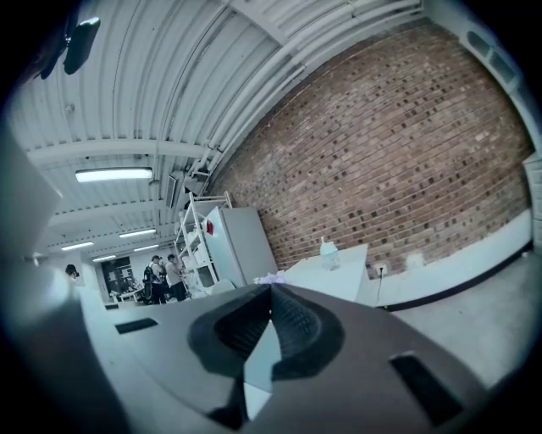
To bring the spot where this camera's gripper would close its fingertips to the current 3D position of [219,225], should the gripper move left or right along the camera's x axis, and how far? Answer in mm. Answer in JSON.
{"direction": "left", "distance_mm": 508}

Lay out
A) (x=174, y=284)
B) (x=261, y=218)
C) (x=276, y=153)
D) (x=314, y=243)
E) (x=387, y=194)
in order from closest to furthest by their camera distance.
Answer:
(x=387, y=194)
(x=314, y=243)
(x=276, y=153)
(x=261, y=218)
(x=174, y=284)

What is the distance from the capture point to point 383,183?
806mm

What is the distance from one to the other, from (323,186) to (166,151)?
7.278 feet

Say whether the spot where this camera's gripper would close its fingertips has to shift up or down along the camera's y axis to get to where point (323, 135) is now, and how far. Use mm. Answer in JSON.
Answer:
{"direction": "up", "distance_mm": 850}

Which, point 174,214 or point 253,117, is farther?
point 174,214

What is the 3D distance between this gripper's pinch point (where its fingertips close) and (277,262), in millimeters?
1611

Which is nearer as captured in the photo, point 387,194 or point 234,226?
point 387,194

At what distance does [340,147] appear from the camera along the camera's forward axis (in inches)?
38.34

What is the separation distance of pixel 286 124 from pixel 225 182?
142.6 centimetres

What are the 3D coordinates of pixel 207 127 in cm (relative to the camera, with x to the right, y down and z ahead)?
(-99.9, -142.1, 163.4)

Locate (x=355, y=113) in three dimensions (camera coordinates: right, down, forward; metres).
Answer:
(0.745, -0.932, 0.819)

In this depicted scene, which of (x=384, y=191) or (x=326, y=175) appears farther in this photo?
(x=326, y=175)

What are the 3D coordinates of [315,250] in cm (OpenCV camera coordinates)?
(46.2, 33.3, 126.9)

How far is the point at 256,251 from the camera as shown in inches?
55.53

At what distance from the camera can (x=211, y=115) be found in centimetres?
147.6

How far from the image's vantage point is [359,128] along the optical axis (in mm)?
834

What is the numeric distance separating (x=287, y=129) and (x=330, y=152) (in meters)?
0.595

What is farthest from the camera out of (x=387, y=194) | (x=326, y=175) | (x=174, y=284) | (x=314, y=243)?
(x=174, y=284)

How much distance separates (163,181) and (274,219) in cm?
256.9

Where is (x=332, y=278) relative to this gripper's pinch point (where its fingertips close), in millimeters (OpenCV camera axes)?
(322, 255, 479)

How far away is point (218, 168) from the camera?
2275mm

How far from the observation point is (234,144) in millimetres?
1831

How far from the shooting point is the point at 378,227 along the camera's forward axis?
2.847 ft

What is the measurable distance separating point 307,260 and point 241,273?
0.640 meters

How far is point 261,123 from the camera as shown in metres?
1.510

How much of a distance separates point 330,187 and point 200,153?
206.6cm
